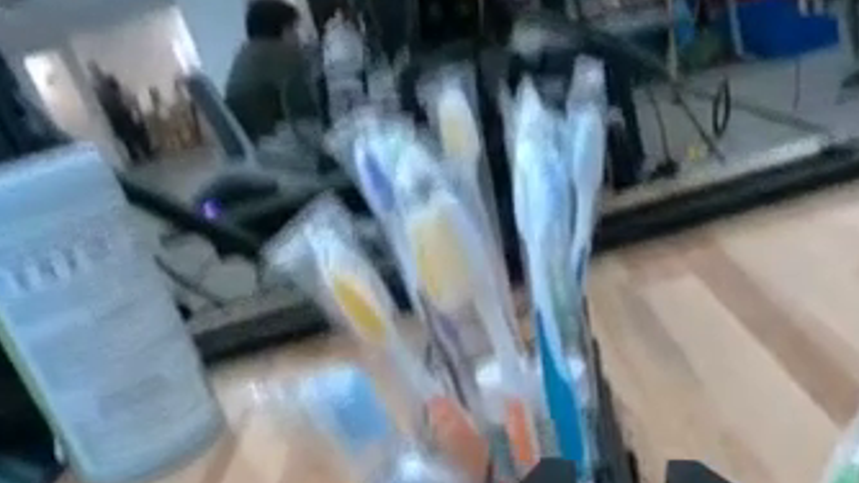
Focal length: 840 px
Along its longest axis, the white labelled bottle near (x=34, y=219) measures 21.8 cm.
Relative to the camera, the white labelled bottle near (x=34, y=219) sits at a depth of 50.4 cm.
